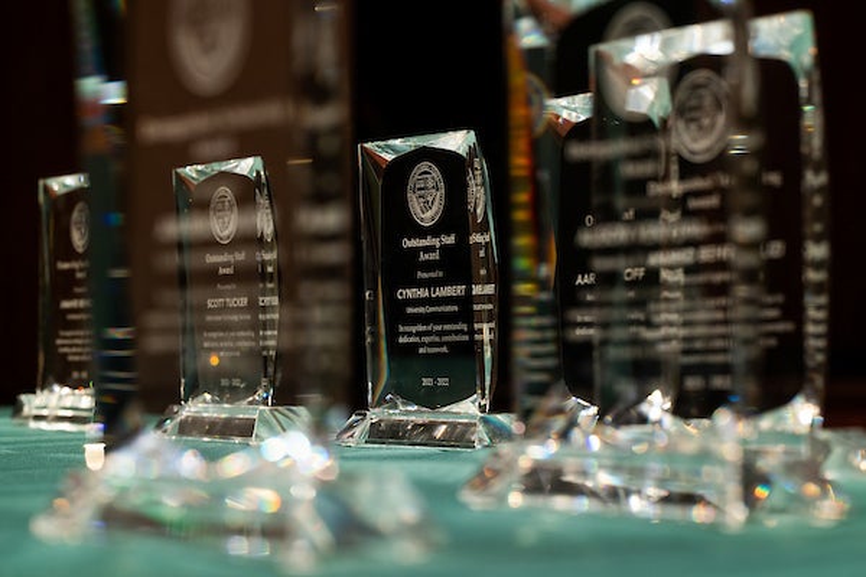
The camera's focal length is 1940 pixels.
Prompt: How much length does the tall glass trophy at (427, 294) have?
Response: I'd say 0.20 metres.

